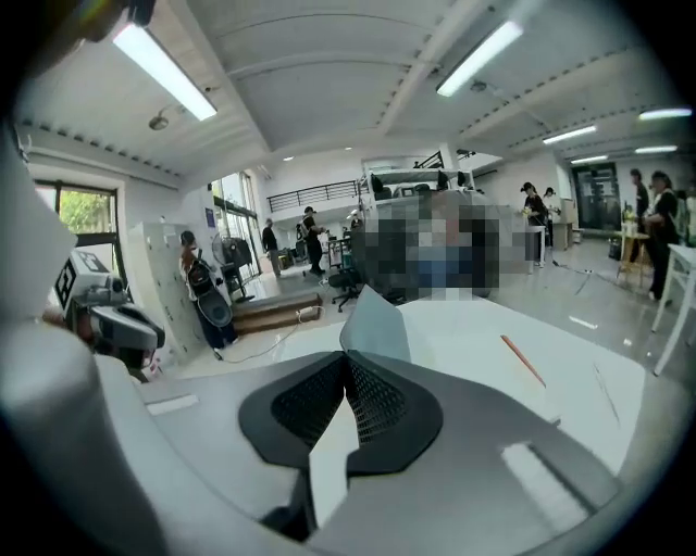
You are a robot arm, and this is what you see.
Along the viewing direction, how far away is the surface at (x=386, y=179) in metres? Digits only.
2.33
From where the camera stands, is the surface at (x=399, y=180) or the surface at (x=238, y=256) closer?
surface at (x=399, y=180)
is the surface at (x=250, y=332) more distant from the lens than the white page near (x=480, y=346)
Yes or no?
Yes
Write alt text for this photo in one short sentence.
A fisheye view past a gripper's dark jaws shows a white table and several people standing around a large room.
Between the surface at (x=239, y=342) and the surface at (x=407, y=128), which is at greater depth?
surface at (x=407, y=128)
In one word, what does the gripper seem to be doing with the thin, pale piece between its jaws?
Holding
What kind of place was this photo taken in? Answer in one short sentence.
It was taken in a large, bright indoor workspace with white walls and a shiny floor.
